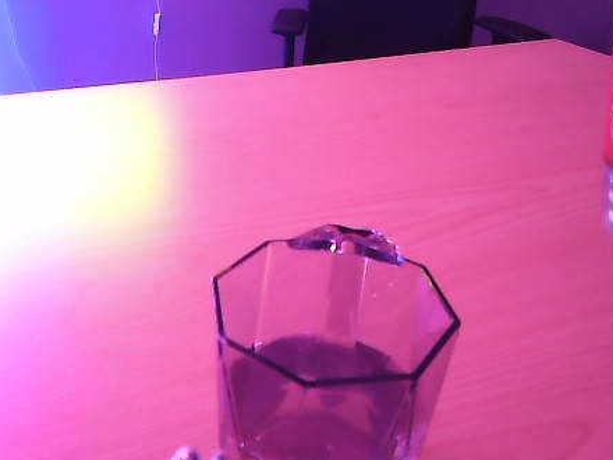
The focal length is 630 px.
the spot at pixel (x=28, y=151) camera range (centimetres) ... 53
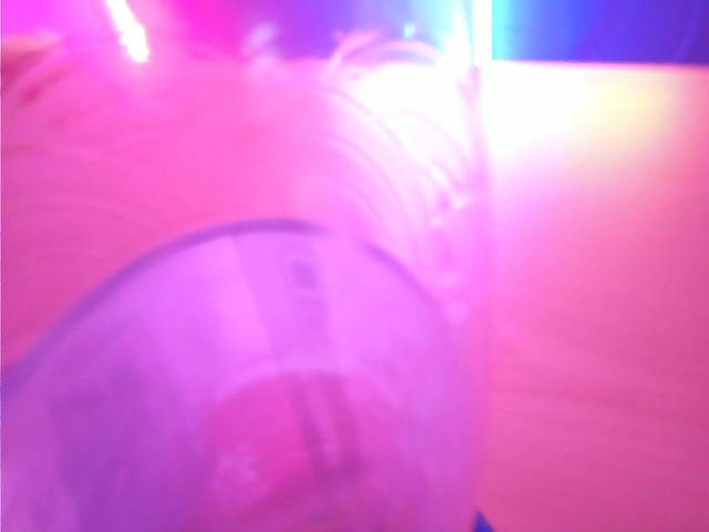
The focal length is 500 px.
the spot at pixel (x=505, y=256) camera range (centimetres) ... 34
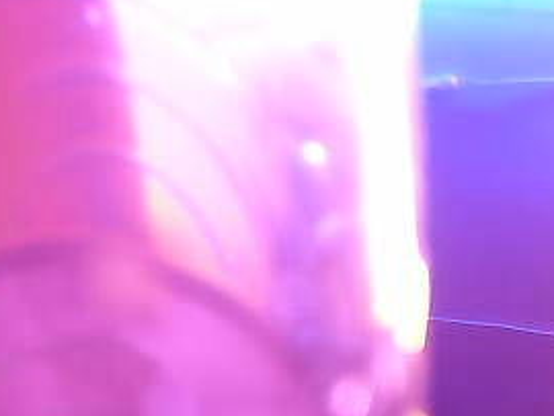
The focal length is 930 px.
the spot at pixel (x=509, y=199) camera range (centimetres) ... 167
